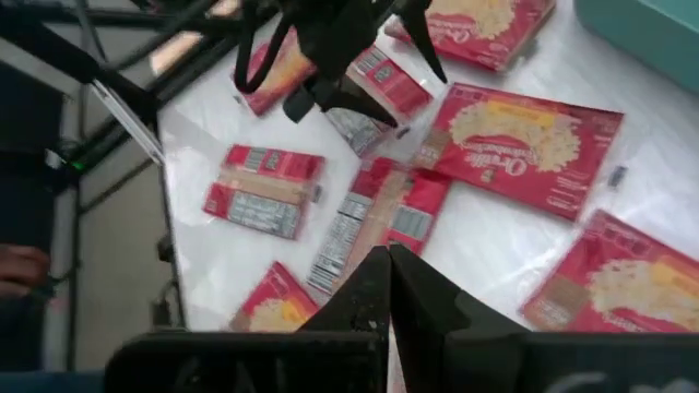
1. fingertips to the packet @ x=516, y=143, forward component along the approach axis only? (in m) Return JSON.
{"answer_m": 0.226}
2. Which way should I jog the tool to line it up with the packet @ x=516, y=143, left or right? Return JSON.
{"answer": "right"}
